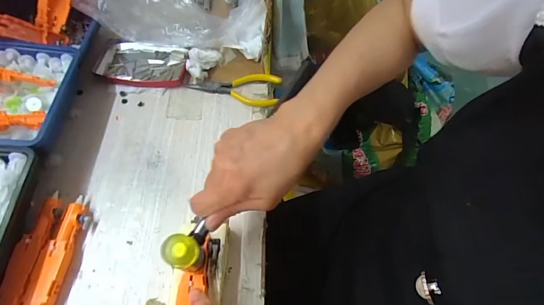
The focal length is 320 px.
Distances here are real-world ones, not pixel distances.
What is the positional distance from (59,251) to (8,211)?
0.055m

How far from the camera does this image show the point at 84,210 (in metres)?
0.328

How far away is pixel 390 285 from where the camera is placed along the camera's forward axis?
32.3cm

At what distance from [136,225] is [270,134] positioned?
0.181m

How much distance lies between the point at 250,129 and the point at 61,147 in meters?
0.263

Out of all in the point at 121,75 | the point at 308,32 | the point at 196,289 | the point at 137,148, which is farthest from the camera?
the point at 308,32

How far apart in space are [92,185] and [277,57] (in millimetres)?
323

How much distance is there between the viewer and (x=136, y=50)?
1.512 feet

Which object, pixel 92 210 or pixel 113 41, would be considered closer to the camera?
pixel 92 210

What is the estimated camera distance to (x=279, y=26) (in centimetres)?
47.0

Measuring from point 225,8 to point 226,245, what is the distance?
0.376 metres

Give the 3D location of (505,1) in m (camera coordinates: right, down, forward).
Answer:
(0.145, -0.094, 0.197)

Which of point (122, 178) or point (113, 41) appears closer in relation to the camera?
point (122, 178)

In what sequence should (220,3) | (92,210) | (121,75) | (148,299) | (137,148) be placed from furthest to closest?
(220,3) → (121,75) → (137,148) → (92,210) → (148,299)

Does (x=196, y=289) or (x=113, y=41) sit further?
(x=113, y=41)

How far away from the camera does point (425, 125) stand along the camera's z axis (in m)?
0.935

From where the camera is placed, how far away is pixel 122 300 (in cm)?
29.6

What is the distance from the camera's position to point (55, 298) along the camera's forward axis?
0.287m

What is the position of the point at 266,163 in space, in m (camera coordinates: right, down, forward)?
(-0.005, 0.008, 0.247)

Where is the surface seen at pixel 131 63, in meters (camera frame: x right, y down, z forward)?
(-0.199, -0.126, 0.450)

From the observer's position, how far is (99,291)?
0.300 m

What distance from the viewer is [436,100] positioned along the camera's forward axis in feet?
3.664

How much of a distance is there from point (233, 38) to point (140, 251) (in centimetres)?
29.1
